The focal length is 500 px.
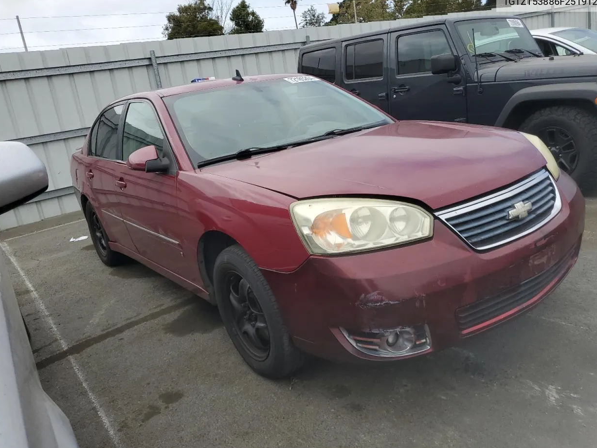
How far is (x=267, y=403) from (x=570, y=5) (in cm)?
1734

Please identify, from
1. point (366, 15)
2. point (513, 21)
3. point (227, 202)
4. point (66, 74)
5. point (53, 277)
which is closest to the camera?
point (227, 202)

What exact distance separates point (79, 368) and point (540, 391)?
8.42ft

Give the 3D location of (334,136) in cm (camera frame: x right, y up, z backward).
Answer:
(21, 53, -302)

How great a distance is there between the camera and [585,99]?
4.47 meters

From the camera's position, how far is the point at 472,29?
5446 mm

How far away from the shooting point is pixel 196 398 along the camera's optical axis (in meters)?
2.55

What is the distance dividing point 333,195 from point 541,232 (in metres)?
0.93

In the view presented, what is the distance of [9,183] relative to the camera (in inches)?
58.1

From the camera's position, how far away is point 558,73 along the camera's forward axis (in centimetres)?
464

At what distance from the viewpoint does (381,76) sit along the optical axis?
5960mm

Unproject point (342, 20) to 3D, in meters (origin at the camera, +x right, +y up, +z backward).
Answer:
(5.20, 24.16, -59.15)

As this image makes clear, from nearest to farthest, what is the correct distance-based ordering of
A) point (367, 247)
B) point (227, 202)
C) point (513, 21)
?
point (367, 247) → point (227, 202) → point (513, 21)

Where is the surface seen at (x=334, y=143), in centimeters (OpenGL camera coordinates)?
(20, 44, -277)

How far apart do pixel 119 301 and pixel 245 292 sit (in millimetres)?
1959

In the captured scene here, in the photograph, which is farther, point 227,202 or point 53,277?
point 53,277

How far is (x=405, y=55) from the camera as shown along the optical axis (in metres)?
5.75

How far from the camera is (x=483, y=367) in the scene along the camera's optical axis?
2.42 metres

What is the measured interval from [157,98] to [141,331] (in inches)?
62.2

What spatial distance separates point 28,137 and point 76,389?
6282 millimetres

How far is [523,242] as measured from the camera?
6.82 ft

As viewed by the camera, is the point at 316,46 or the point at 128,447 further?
the point at 316,46
